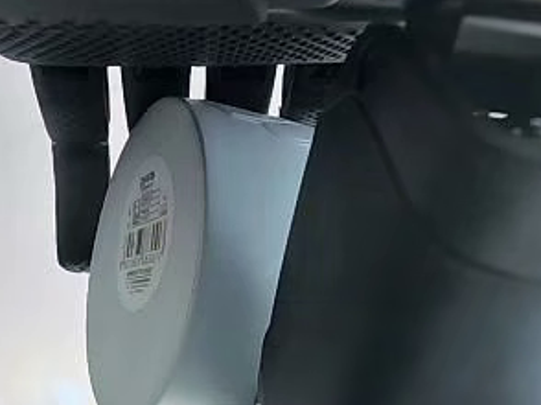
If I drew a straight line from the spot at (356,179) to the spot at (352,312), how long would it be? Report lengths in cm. ~1.5 cm.
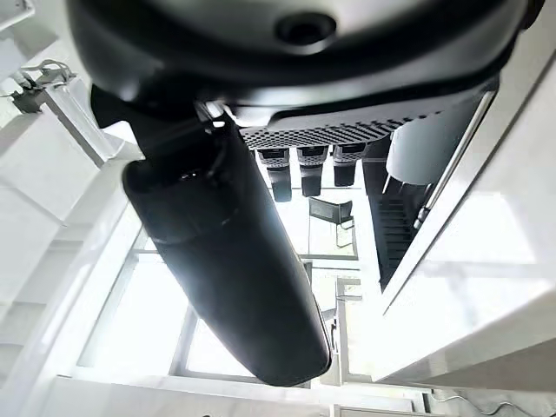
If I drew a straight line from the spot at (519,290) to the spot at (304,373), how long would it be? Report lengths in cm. ~13.3 cm.
